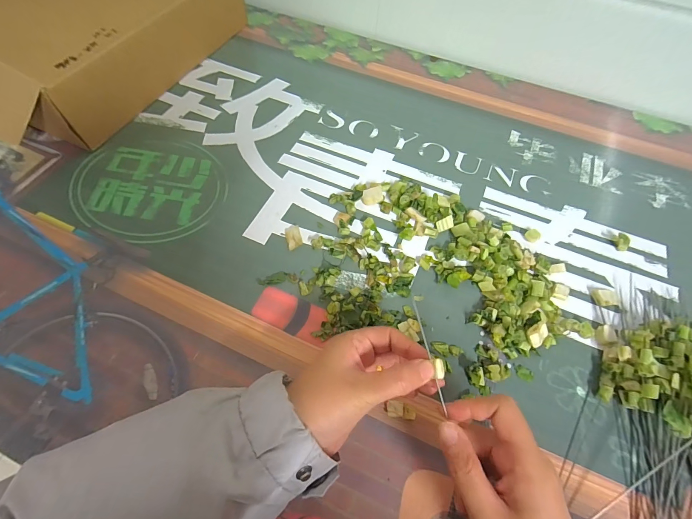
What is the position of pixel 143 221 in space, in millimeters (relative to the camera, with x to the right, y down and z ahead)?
(-234, -44, 378)

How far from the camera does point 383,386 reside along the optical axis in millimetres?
219

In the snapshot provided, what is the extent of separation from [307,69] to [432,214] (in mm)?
327

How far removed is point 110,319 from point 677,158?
27.56 inches

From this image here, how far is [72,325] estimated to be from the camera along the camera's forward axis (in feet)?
1.046

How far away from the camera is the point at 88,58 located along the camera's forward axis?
0.388 metres

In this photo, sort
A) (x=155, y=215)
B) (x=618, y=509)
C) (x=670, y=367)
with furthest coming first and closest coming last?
(x=155, y=215), (x=670, y=367), (x=618, y=509)

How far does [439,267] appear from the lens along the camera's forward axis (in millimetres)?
353

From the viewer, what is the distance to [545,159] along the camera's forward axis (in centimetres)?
43.7

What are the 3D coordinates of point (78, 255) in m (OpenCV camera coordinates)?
(-0.288, -0.004, 0.352)

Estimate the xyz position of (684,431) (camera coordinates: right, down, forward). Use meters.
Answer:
(0.270, 0.137, 0.261)

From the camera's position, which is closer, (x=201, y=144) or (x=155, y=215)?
(x=155, y=215)

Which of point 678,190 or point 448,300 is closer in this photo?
point 448,300

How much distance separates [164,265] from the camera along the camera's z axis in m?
0.349

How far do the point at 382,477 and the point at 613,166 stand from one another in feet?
1.524

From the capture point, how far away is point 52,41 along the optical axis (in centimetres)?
45.1

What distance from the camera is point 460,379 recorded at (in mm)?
305

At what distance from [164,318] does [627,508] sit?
1.400 ft

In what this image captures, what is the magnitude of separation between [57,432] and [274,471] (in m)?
0.213

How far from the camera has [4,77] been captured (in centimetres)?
41.9

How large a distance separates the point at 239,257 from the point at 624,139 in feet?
1.747

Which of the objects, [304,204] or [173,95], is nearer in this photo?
[304,204]

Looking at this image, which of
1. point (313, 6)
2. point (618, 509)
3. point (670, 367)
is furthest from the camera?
point (313, 6)
